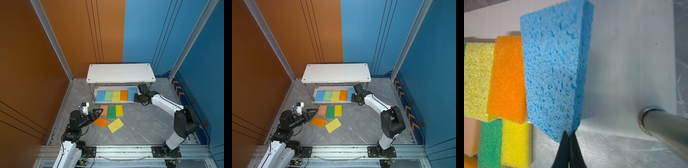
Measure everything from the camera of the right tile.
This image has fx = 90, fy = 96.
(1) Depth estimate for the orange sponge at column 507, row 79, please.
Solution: 13.0 cm
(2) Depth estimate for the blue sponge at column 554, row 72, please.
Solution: 8.2 cm
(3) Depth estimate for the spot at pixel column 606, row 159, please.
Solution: 18.2 cm
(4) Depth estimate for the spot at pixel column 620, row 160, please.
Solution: 17.8 cm
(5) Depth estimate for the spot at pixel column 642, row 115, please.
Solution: 11.4 cm
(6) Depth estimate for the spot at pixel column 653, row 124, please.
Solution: 9.8 cm
